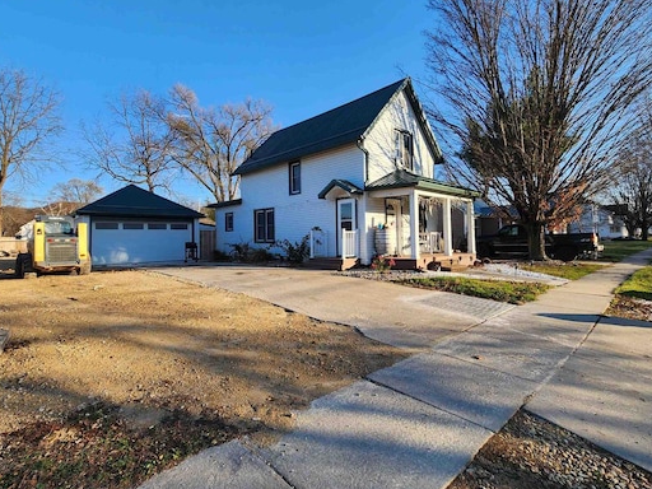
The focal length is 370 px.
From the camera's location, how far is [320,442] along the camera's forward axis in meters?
2.70

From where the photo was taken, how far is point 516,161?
56.4 ft

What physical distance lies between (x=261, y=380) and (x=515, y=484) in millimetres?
2229

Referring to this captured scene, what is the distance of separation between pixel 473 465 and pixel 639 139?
1975cm

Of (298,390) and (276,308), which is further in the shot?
(276,308)

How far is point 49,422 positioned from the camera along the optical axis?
2760 mm

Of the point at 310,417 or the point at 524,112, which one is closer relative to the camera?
the point at 310,417

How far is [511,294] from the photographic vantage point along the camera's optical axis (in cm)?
879

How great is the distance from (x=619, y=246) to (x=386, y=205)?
29472 millimetres

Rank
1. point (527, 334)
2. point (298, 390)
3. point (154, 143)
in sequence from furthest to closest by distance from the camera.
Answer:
point (154, 143), point (527, 334), point (298, 390)

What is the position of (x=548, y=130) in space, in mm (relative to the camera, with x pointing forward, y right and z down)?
(16361, 9538, -4935)

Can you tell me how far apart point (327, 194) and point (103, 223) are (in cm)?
1064

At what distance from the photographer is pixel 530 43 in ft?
53.6

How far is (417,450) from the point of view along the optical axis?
2.69m

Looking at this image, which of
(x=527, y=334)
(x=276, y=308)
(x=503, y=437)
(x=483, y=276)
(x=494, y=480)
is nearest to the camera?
(x=494, y=480)

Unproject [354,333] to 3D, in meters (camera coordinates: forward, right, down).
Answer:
(5.54, 0.41, 1.29)

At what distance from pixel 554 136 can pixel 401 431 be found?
17572mm

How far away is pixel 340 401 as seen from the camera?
3354 millimetres

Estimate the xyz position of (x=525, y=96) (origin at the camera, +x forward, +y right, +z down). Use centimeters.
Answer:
(1694, 891, -668)

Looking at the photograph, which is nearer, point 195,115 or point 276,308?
point 276,308

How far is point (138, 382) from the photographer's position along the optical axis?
3.51m

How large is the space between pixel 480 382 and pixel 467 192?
509 inches

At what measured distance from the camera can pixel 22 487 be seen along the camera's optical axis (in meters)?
2.06
